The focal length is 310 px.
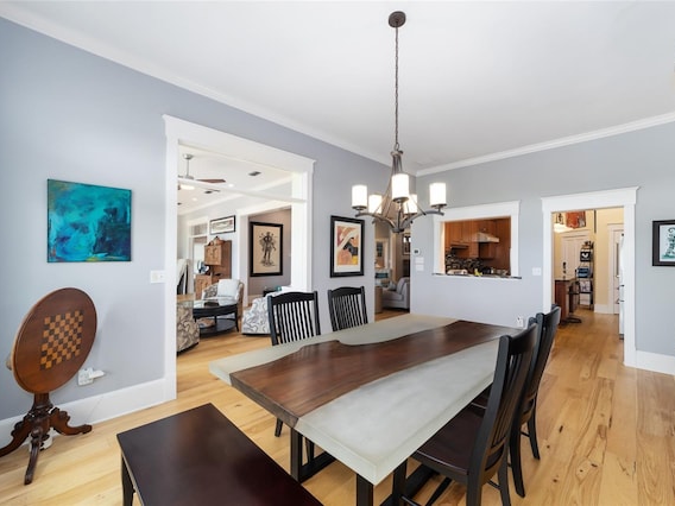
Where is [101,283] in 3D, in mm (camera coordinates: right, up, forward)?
(-1833, -235, 2419)

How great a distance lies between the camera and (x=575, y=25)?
2.09 metres

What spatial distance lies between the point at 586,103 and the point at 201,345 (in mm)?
5565

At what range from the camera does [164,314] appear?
2.75 m

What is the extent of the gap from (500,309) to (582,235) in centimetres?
505

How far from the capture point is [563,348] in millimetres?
4333

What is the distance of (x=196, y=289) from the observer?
8.78m

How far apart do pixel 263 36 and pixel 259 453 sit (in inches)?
103

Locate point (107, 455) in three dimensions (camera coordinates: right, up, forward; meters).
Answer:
(-1.49, -1.31, 2.02)

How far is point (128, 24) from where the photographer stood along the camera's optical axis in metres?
2.17

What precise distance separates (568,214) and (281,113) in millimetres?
7590

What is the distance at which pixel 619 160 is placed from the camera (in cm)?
367

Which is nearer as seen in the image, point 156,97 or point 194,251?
point 156,97

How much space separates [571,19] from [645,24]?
541 millimetres

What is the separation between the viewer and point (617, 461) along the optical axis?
1919mm

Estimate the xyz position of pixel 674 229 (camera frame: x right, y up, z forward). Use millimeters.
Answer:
(3678, 253, 3319)

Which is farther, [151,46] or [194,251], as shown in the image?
[194,251]

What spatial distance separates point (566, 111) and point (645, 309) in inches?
96.1

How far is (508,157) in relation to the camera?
4536 millimetres

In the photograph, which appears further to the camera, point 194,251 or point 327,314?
point 194,251

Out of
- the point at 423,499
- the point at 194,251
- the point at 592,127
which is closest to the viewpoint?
the point at 423,499

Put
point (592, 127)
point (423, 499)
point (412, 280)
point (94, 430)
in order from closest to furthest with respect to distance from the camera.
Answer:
point (423, 499) → point (94, 430) → point (592, 127) → point (412, 280)

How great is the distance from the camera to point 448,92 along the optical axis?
9.61ft
